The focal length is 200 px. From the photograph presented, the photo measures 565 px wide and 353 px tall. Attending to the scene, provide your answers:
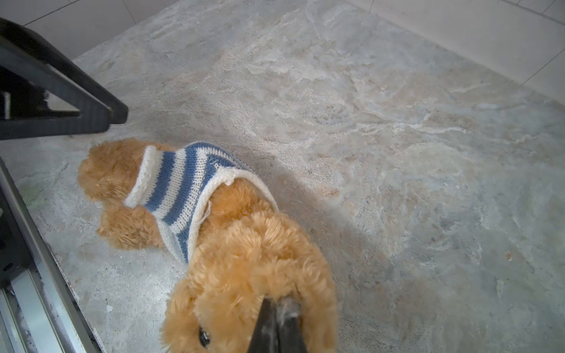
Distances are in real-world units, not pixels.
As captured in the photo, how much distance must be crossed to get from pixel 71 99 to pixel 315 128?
11.21 inches

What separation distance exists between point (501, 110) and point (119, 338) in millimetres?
631

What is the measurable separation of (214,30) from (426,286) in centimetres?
56.7

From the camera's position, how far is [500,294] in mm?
231

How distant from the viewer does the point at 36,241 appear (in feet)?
0.883

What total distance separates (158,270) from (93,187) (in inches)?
4.76

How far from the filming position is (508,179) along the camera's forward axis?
0.932 feet

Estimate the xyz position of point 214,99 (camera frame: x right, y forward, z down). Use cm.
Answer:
(-10.3, 35.7, -15.1)

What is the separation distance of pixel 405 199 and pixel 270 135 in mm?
217

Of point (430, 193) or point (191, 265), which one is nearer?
point (191, 265)

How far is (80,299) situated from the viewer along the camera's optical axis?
0.242 meters

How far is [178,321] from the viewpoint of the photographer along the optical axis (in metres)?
0.120

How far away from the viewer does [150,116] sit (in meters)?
0.346

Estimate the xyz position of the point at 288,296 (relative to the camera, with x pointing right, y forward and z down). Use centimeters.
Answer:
(0.7, 8.4, 4.2)

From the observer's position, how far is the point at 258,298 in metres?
0.093

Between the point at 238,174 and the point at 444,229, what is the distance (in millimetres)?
278

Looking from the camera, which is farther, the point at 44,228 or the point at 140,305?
the point at 44,228

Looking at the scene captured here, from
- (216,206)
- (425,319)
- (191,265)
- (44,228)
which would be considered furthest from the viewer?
(44,228)

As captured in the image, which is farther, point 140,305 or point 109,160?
point 140,305

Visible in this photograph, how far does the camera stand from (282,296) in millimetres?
83

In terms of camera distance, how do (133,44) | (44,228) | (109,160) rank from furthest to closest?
(133,44), (44,228), (109,160)

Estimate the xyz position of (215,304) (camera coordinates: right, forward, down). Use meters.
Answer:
(-0.029, 0.104, 0.056)

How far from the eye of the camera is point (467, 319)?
0.729 ft
